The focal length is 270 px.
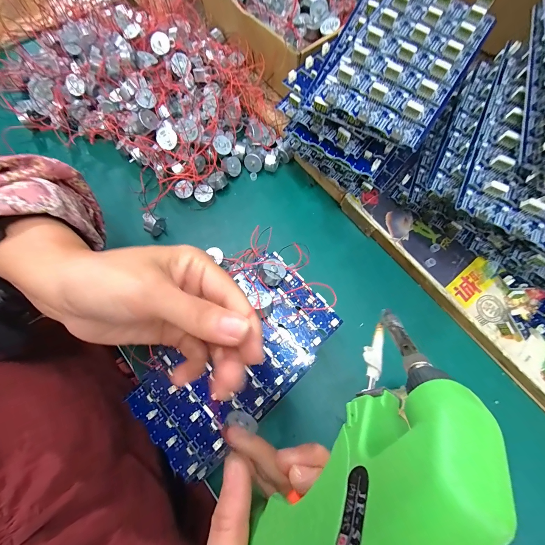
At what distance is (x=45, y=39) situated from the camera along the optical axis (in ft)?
1.18

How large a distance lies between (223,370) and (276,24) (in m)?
0.41

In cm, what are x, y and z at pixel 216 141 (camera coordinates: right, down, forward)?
(-6.9, -16.0, 32.9)

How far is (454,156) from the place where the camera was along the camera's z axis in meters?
0.24

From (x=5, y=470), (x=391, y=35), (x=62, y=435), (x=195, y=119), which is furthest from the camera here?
(x=195, y=119)

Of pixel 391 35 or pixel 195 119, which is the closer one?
pixel 391 35

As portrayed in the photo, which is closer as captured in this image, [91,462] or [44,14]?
[91,462]

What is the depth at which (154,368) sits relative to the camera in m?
0.25

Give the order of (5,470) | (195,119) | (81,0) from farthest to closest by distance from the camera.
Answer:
(81,0) → (195,119) → (5,470)

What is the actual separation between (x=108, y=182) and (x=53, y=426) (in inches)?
11.41

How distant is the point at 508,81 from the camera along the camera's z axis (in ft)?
0.79

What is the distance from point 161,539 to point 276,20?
1.778 feet

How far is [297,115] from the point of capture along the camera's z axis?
265mm

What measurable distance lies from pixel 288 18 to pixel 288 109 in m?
0.18

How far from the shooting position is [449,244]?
0.30 meters

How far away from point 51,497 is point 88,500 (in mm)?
25

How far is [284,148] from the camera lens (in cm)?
34.4

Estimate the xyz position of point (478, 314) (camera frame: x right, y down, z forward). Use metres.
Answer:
(0.214, 0.044, 0.281)

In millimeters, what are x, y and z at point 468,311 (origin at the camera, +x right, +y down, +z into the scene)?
(205, 41, 282)

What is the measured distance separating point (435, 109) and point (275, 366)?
255mm

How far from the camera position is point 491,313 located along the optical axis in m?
0.28

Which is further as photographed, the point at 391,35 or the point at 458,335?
the point at 458,335

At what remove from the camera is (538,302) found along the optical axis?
0.928ft
